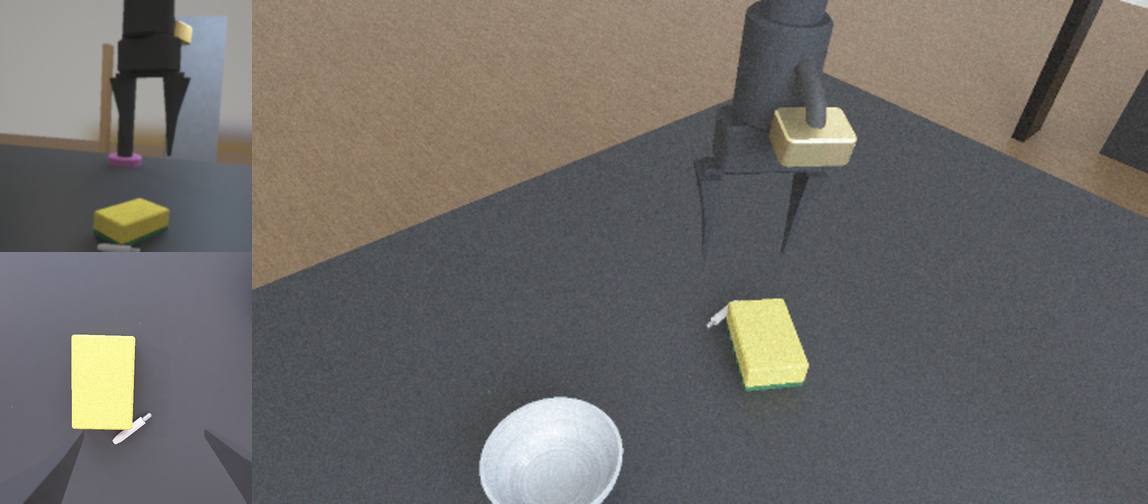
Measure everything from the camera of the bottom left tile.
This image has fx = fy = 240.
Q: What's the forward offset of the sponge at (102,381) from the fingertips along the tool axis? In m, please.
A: 0.090 m.
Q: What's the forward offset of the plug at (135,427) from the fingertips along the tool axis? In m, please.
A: 0.114 m.
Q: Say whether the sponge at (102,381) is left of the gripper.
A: Yes.
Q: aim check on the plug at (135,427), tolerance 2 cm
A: No.
